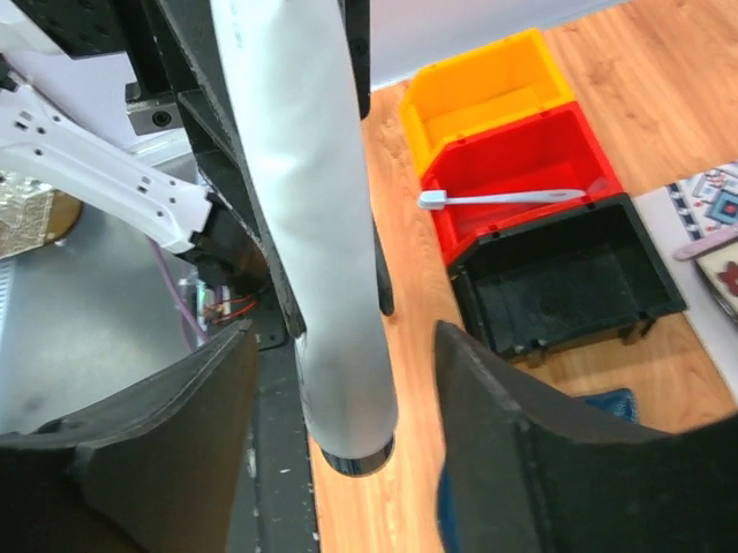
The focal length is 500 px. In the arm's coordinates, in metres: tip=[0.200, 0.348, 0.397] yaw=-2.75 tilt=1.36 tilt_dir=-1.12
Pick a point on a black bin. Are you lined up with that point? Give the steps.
Black bin: pixel (562, 281)
Where the gripper would land, going straight down: (324, 333)
Gap right in the picture ≈ 0.133 m
Gap up in the picture ≈ 0.176 m
Picture right, in the arm's axes = (cos(yaw), sin(yaw)) = (cos(-2.75), sin(-2.75)) = (-0.924, -0.382)
Picture up, in the arm's axes = (-sin(yaw), cos(yaw)) = (0.382, -0.924)
Move = gap right · picture right + gap up · picture up = 0.133 · (-0.924, -0.382) + 0.176 · (0.382, -0.924) = (-0.056, -0.213) m
Goal = tip + move = (0.200, 0.348) + (-0.056, -0.213) = (0.144, 0.135) m
Length of the move = √((-0.056)² + (-0.213)²) = 0.220 m
Lined up (within 0.02 m)? 0.220 ≥ 0.02, so no
